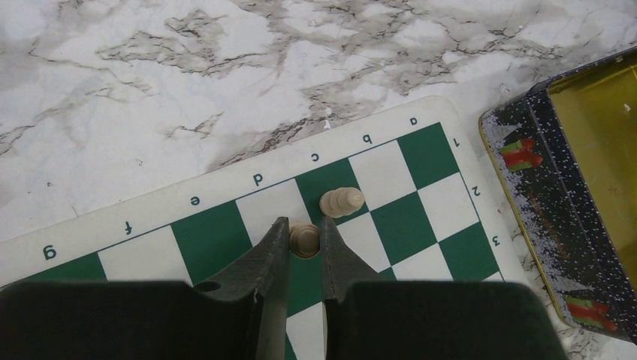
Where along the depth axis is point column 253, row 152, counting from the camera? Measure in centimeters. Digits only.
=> 19.5
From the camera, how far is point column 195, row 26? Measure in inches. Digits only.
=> 7.7
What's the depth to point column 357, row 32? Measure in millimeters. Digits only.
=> 224
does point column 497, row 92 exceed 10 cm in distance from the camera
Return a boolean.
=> true
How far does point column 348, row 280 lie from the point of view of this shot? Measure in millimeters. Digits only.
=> 79
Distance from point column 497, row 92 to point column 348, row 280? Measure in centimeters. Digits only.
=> 23.0
